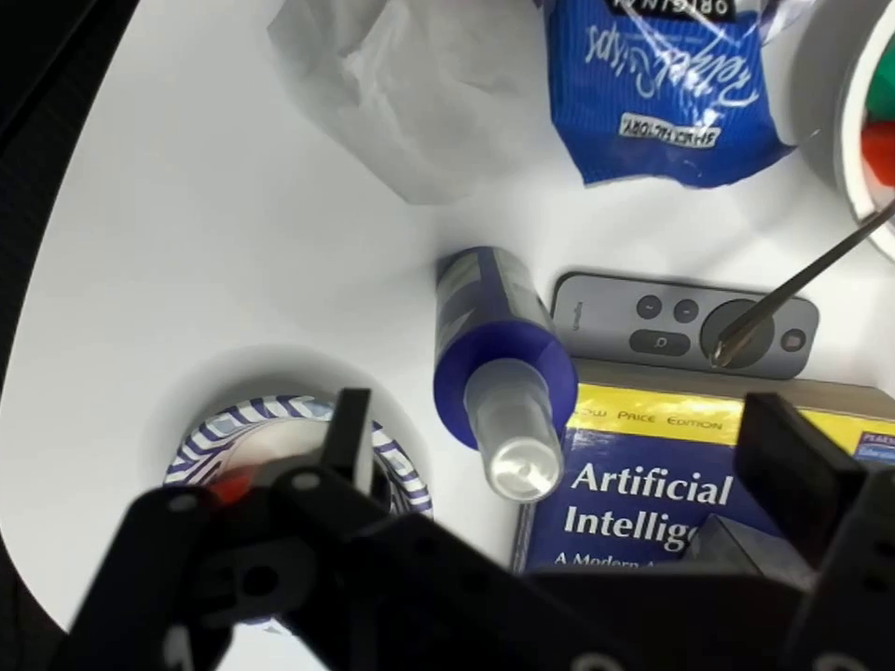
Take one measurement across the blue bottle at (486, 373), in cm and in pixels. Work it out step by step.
True span ≈ 4.8 cm
Edges: (435, 372), (576, 376)
Span in the image = √((576 - 435)² + (376 - 372)²) = 141 px
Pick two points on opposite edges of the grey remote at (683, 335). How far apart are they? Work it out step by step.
True span ≈ 4.5 cm
Edges: (680, 367), (689, 285)
Span in the image = √((689 - 680)² + (367 - 285)²) = 82 px
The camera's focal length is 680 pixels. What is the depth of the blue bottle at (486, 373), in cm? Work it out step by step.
Distance = focal length · true span / span in the image = 680 · 4.8 / 141 = 23.1 cm
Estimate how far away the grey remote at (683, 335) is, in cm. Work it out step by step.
Distance = focal length · true span / span in the image = 680 · 4.5 / 82 = 37.3 cm
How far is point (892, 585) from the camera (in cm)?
8.4
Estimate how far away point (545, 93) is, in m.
0.330
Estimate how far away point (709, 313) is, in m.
0.359
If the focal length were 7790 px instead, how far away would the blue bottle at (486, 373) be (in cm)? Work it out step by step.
Distance = focal length · true span / span in the image = 7790 · 4.8 / 141 = 265.2 cm
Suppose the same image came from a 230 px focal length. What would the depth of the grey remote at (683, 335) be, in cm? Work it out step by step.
Distance = focal length · true span / span in the image = 230 · 4.5 / 82 = 12.6 cm
